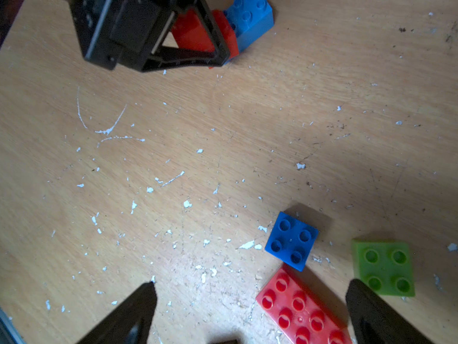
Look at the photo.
Which side of the lime green square brick located at <382, 263> is the inner side, facing the blue brick located at <293, 235>, in the image, right or left? Left.
If I want a cropped picture showing the lime green square brick located at <382, 263> without the blue brick located at <293, 235>, should I cut from the right or left side? Left.
